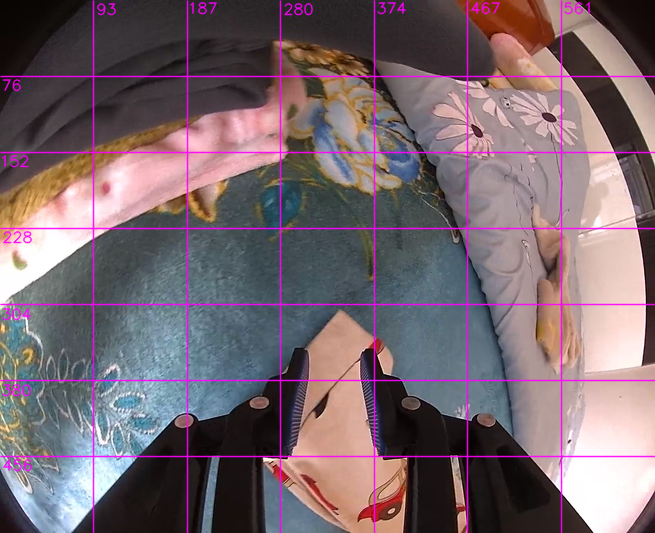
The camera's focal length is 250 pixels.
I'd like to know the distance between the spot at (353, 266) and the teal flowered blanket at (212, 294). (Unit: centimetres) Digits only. 11.2
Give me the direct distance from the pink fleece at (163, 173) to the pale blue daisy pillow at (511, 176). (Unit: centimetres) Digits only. 42.5
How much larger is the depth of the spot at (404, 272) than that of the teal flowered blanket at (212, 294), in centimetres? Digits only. 8.3
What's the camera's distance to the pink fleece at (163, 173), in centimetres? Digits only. 10.7
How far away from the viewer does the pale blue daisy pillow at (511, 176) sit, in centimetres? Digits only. 28.7
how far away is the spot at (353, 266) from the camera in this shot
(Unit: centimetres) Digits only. 20.6
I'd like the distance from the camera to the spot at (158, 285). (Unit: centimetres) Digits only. 13.2
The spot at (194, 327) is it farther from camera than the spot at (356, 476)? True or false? false
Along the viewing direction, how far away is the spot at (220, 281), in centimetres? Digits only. 15.3
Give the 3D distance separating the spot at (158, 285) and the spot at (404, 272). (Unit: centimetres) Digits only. 20.6
